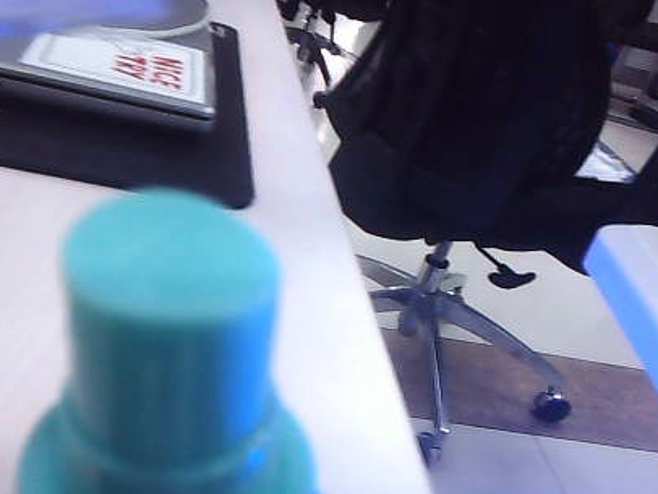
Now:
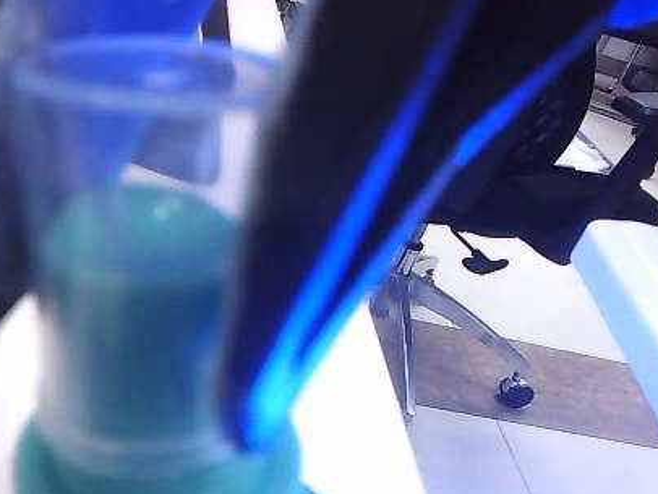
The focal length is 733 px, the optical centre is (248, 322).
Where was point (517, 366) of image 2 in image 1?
[552, 380]
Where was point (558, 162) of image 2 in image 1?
[579, 173]
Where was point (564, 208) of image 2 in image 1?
[589, 218]
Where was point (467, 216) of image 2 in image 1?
[491, 230]
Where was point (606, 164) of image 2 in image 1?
[630, 173]
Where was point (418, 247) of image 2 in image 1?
[444, 264]
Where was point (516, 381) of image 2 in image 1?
[551, 395]
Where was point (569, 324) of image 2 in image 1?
[604, 336]
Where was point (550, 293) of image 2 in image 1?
[581, 306]
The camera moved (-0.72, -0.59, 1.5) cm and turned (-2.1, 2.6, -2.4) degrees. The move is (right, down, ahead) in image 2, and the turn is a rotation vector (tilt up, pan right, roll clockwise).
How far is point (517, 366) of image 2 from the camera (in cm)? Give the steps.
Same point in image 1: (552, 380)
Lens distortion: small
Without the rotation = (552, 380) rotated by (2.1, -2.6, 2.4) degrees = (511, 364)
Parallax in x = 511 - 517 = -6 px, too small to triangulate
Estimated depth ≈ 145.3 cm
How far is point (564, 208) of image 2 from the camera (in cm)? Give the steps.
Same point in image 1: (589, 218)
Lens distortion: small
Without the rotation = (589, 218) rotated by (2.1, -2.6, 2.4) degrees = (556, 206)
Parallax in x = 556 - 564 = -8 px, too small to triangulate
Estimated depth ≈ 105.8 cm
